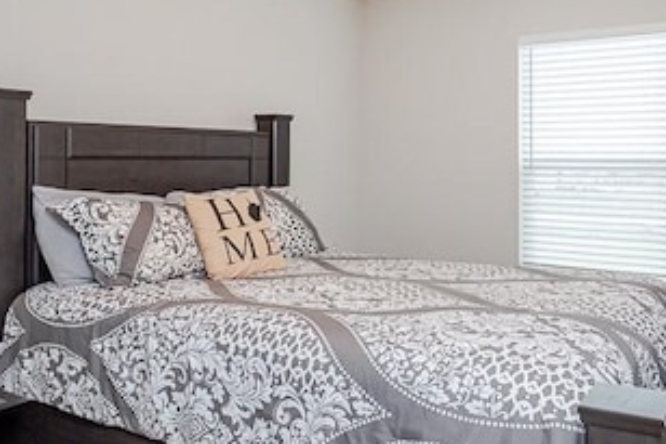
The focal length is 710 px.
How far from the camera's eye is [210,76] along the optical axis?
369cm

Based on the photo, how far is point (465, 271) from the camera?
2883mm

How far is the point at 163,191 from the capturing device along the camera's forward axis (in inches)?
130

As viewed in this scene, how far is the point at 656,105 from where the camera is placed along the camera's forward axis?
12.1 ft

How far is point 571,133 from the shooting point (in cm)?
398

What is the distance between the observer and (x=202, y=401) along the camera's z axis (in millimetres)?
2108

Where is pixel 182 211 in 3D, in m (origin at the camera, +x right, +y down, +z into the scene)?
(-0.60, -0.05, 2.92)

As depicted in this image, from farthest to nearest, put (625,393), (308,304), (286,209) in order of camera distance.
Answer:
(286,209)
(308,304)
(625,393)

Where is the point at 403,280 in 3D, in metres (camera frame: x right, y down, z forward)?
(0.27, 0.22, 2.68)

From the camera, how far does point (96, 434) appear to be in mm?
2445

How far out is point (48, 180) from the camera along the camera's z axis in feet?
9.37

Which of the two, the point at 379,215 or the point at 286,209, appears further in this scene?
the point at 379,215

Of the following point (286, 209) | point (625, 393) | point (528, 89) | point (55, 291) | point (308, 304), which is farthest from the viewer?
point (528, 89)

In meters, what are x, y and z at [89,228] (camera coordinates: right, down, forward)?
(-0.88, 0.02, 2.68)

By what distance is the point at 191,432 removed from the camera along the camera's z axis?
2145 mm

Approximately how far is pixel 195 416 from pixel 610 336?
3.89ft

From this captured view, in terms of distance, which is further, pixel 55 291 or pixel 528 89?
pixel 528 89

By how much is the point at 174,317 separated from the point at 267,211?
110 centimetres

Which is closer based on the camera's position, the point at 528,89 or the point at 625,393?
the point at 625,393

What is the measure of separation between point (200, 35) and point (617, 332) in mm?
2558

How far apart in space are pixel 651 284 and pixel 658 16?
5.86 ft

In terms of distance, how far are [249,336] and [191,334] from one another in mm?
217

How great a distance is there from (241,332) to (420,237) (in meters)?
2.66
